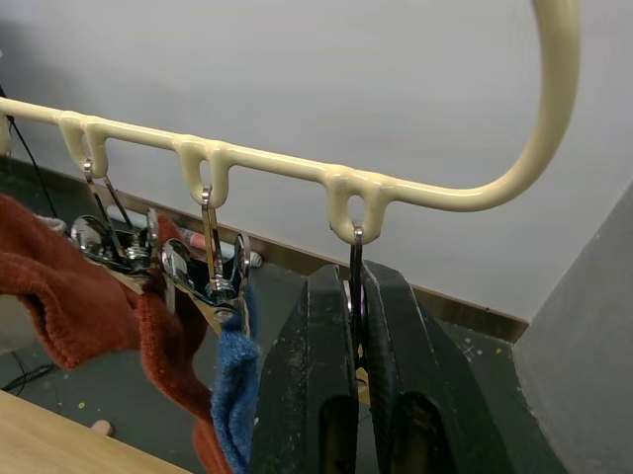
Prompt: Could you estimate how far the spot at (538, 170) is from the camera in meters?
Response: 0.083

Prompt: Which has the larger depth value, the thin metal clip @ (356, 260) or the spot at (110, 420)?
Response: spot at (110, 420)

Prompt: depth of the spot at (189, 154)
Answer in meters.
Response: 0.120

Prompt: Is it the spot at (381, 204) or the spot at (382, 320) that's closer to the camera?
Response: spot at (382, 320)

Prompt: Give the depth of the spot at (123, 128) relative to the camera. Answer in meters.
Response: 0.128

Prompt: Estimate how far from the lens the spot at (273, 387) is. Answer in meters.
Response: 0.062

